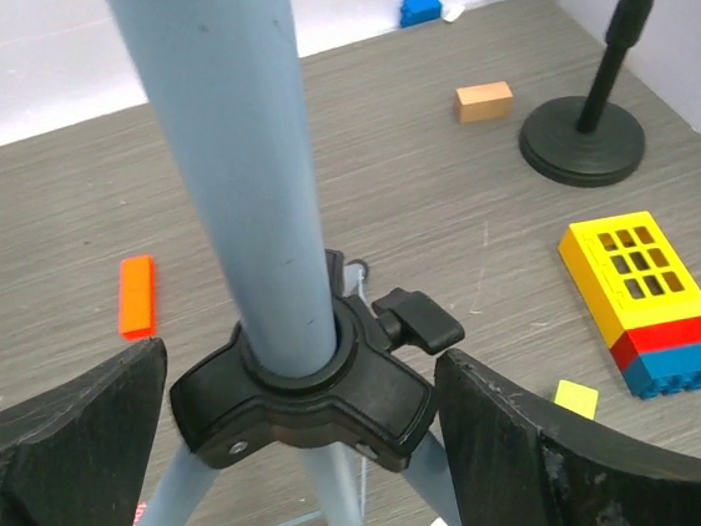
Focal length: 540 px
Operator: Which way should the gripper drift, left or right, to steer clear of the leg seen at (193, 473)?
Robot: right
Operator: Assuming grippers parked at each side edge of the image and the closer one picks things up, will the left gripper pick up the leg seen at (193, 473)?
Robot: yes
